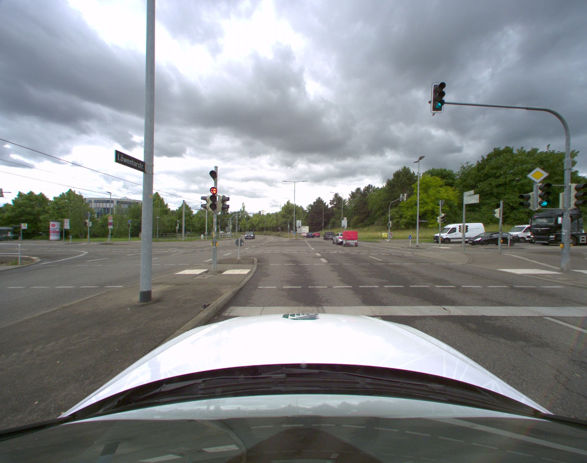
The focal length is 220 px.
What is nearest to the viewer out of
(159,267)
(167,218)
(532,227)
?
(159,267)

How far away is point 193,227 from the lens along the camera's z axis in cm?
7121

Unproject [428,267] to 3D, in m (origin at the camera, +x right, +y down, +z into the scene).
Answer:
(5.35, 1.50, 8.99)

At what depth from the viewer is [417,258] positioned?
12.0 metres

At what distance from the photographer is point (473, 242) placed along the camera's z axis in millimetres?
23015

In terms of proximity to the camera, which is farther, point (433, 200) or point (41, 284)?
point (433, 200)

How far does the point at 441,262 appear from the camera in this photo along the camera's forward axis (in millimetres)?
10442

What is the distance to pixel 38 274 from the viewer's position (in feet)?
26.8

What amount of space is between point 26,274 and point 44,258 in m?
7.68

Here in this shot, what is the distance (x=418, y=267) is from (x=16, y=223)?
8325 centimetres

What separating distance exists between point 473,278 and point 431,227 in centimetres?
4558

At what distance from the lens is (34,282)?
6864 millimetres

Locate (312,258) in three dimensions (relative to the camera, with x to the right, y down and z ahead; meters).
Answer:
(0.82, 1.55, 12.32)

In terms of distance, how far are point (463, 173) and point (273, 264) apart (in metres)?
60.4

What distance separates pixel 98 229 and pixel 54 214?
331 inches

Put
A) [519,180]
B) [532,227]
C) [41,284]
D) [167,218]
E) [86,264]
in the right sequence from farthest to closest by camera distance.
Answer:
[167,218] → [519,180] → [532,227] → [86,264] → [41,284]

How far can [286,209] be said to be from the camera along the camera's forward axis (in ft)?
208

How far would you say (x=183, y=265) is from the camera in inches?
402

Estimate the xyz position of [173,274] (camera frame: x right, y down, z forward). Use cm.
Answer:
(-432, 154, 766)

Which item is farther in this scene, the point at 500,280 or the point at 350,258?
the point at 350,258

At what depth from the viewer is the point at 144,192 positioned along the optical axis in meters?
4.34

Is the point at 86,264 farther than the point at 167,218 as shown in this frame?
No

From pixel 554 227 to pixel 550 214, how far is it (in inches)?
52.1
